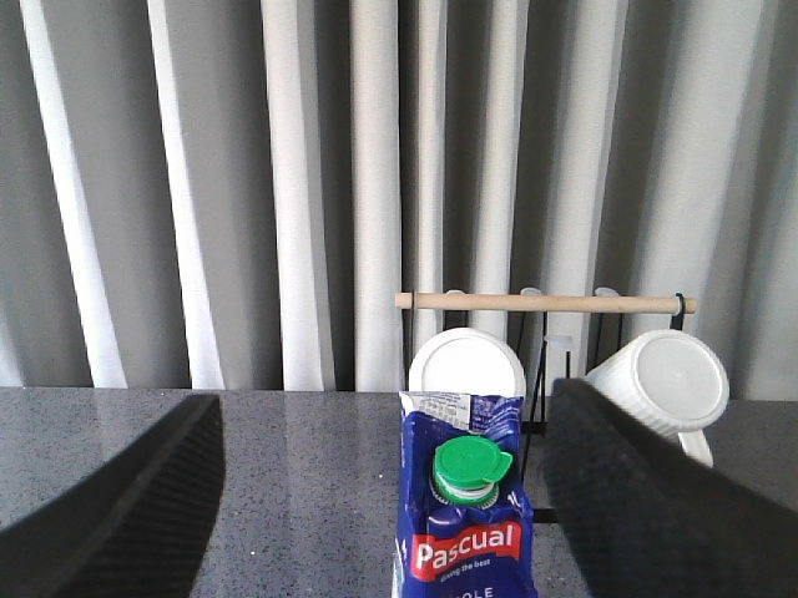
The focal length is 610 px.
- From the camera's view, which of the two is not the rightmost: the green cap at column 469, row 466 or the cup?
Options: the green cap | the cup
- the green cap
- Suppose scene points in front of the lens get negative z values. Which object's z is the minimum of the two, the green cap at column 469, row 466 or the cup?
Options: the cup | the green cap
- the cup
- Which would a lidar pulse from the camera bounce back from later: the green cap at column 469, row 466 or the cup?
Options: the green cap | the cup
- the cup
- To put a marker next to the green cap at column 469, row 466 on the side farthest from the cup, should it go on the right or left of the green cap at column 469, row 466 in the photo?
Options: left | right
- left
